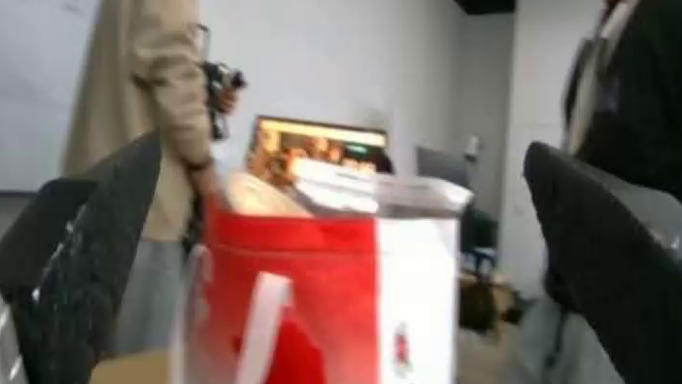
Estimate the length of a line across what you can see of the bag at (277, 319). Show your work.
Real size ~ 33.3 cm
Opposite edges: (176, 318), (453, 323)
Apparent size = sqrt((453 - 176)**2 + (323 - 318)**2) = 277 px
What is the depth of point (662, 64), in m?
0.946
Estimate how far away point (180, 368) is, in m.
0.483
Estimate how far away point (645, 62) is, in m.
0.967
